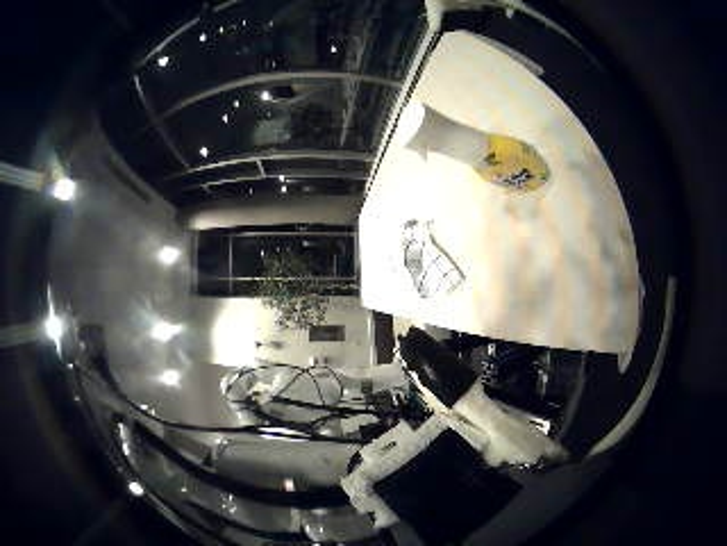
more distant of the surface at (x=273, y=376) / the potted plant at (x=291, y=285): the potted plant at (x=291, y=285)
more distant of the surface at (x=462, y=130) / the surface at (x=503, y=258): the surface at (x=503, y=258)
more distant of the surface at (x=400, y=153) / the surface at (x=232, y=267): the surface at (x=232, y=267)
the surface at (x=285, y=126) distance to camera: 9.3 ft
